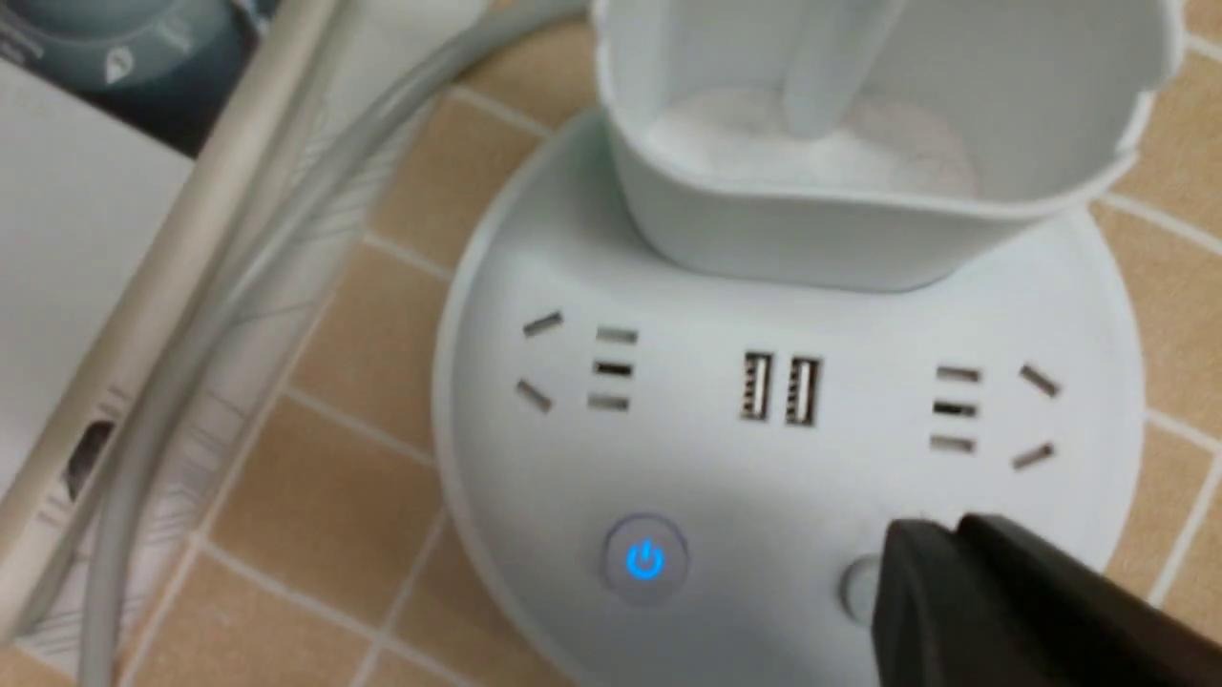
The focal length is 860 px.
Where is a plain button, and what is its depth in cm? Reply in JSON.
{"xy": [859, 587], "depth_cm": 15.2}
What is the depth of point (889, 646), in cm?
9.8
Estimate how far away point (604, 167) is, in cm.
15.9
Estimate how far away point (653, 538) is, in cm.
15.4
